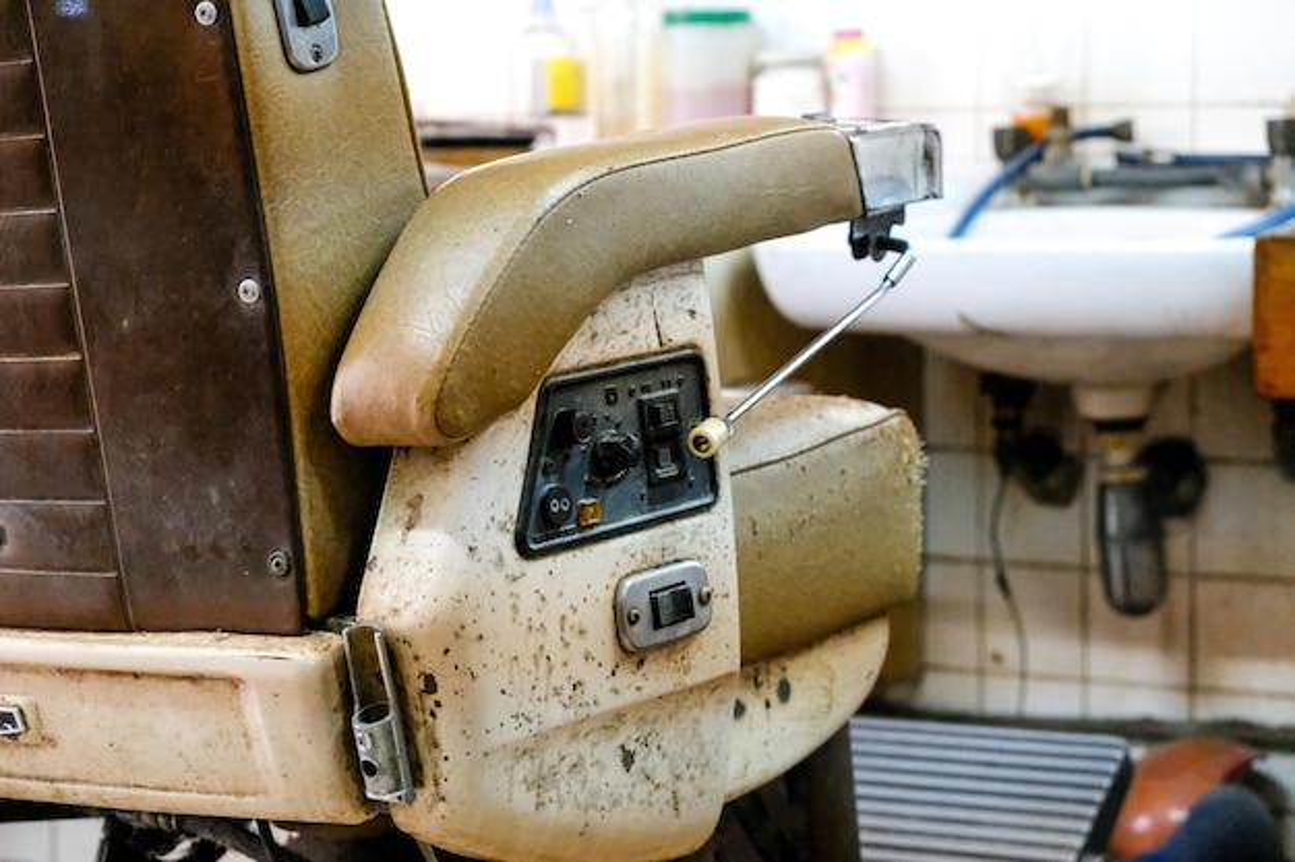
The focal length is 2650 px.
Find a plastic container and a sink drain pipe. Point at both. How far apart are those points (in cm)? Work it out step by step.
Plastic container: at (706, 63), depth ≈ 304.8 cm
Sink drain pipe: at (1140, 509), depth ≈ 293.9 cm
Gap in the image plane ≈ 69.9 cm
Depth gap = 304.8 - 293.9 = 10.9 cm
Distance = √(gap in the image plane² + depth gap²) = √(69.9² + 10.9²) = 70.7 cm
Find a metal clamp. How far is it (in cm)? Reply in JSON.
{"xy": [377, 716], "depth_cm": 183.7}
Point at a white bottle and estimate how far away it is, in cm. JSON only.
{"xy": [851, 77], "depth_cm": 302.7}
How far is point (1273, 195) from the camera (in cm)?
283.0
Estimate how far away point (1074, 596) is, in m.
3.126
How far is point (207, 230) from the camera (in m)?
1.821
